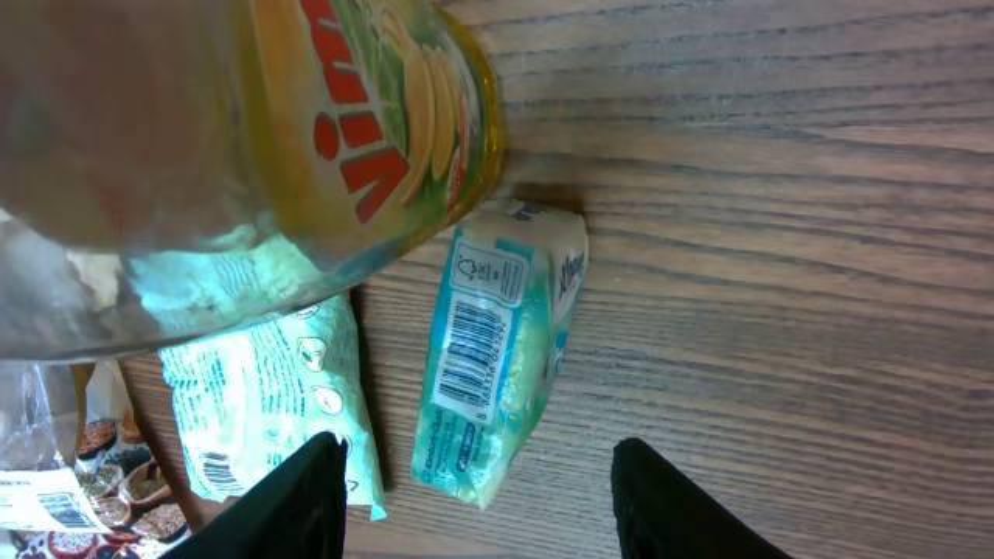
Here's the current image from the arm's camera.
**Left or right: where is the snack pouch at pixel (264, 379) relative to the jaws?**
left

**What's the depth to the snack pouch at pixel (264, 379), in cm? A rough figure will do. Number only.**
17

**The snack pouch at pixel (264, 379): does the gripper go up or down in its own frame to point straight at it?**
down

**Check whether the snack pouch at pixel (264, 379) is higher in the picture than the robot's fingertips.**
yes

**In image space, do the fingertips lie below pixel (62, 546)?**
no

